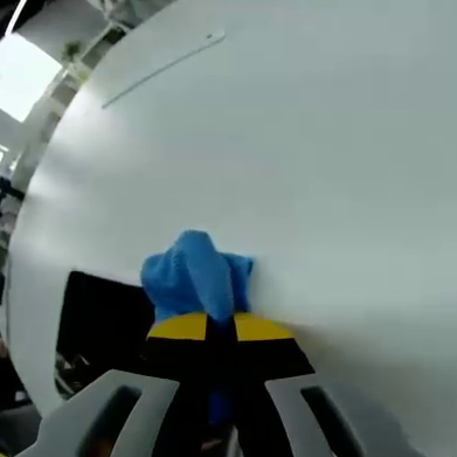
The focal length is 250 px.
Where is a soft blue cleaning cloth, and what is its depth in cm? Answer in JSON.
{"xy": [189, 278], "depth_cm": 11.2}
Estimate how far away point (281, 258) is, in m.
0.131
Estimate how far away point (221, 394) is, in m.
0.085
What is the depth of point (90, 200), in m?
0.297
